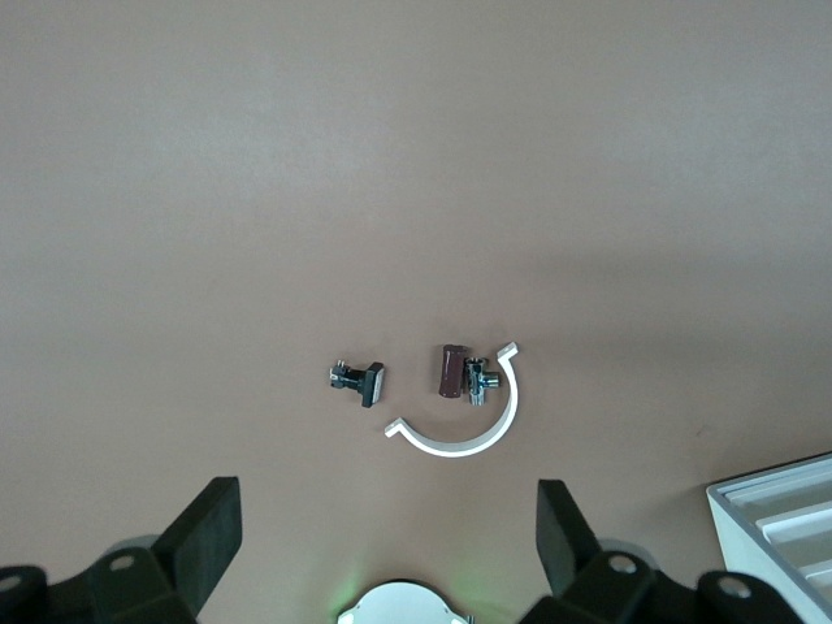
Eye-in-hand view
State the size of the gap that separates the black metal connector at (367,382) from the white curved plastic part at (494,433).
0.038 meters
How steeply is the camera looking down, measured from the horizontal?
77 degrees
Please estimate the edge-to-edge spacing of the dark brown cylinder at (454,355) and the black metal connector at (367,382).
0.071 meters
